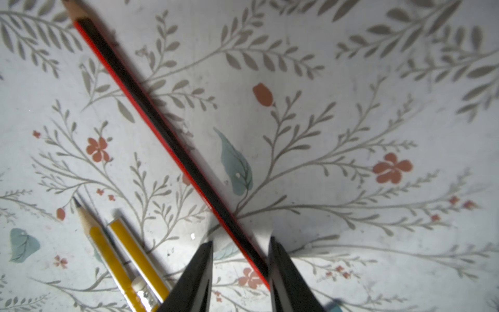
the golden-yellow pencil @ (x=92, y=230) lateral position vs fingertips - 8.4 cm left.
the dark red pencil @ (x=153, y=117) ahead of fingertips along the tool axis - 1.6 cm.
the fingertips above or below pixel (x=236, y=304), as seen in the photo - Above.
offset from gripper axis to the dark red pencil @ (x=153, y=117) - 4.2 cm left, then 6.5 cm up.
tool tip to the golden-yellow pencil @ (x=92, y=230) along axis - 0.6 cm.
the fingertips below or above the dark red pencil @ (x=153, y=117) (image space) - Below.
